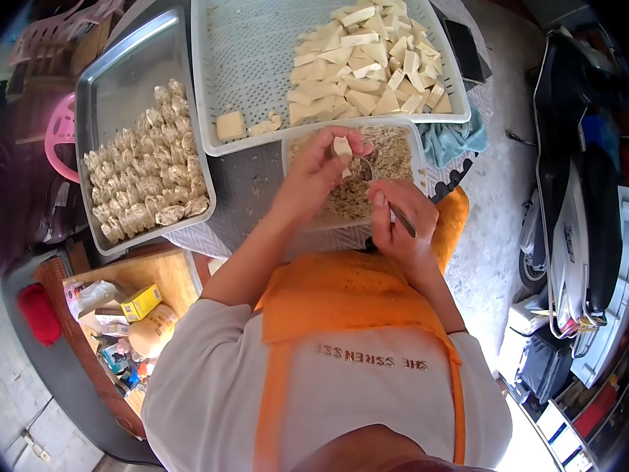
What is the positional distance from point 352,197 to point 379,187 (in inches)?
5.00

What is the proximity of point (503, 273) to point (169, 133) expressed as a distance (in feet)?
5.485

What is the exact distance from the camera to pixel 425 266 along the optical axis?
290 mm

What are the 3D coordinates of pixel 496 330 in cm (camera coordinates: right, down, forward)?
(127.3, 63.0, 122.1)

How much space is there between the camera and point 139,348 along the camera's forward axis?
442 mm

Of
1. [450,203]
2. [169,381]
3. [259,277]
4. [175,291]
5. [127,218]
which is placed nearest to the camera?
[169,381]

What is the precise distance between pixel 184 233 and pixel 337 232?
11.36 inches

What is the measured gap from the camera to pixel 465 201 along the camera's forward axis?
1.720 feet

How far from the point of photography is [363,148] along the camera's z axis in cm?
30.3

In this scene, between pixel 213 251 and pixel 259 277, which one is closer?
pixel 259 277

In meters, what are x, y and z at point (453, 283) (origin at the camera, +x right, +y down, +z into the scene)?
(0.778, 0.255, 1.173)

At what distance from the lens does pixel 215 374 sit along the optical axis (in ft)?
0.529

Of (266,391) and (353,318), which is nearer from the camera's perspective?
(266,391)

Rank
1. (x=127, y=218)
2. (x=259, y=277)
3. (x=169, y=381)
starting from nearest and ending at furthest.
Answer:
1. (x=169, y=381)
2. (x=259, y=277)
3. (x=127, y=218)

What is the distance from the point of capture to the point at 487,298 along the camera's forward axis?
1162 mm

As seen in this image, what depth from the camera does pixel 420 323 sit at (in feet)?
0.659

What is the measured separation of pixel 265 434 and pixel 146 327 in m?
0.529

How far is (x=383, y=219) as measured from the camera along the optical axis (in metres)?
0.245

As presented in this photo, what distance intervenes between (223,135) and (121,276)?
60.3 cm

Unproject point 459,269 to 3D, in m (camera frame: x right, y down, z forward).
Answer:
(0.799, 0.172, 1.142)

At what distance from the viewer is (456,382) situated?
7.10 inches

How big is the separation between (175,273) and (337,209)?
0.487 metres

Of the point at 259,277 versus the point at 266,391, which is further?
the point at 259,277
